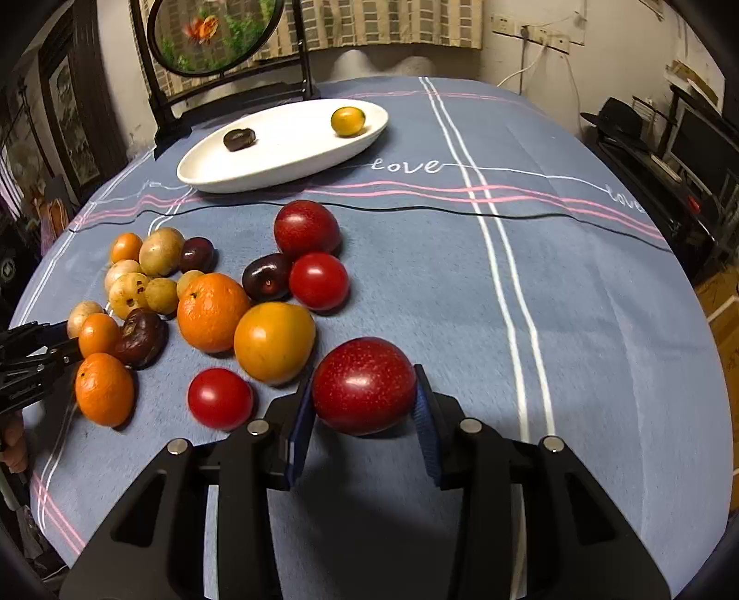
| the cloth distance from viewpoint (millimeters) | 128 |
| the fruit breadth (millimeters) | 38 |
